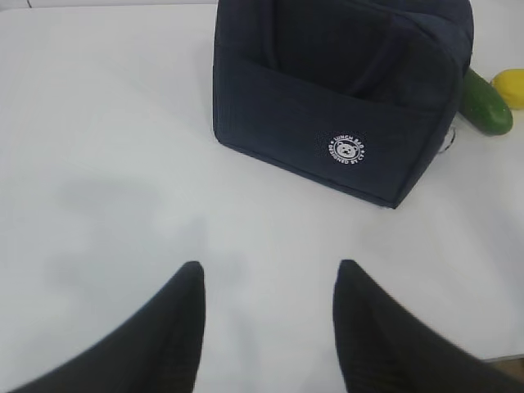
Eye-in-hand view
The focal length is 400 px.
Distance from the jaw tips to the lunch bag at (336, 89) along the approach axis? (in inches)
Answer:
9.8 inches.
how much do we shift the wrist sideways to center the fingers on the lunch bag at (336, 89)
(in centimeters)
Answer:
Right by 6.0 centimeters.
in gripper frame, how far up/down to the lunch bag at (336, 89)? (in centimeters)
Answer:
Up by 2.4 centimeters.
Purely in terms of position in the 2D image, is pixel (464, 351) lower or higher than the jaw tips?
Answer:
Lower.
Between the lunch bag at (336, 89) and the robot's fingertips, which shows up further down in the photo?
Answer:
The robot's fingertips.
